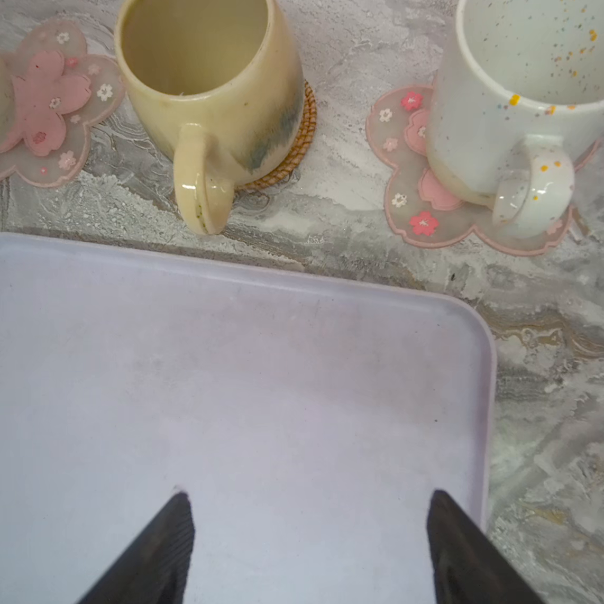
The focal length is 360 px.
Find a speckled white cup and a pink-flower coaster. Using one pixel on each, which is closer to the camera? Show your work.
Speckled white cup: at (545, 64), depth ≈ 21.5 cm
Pink-flower coaster: at (69, 89), depth ≈ 30.3 cm
Compare the depths: 21.5 < 30.3
Closer to the camera: speckled white cup
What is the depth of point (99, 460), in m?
0.235
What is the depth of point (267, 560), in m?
0.211
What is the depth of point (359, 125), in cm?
26.8
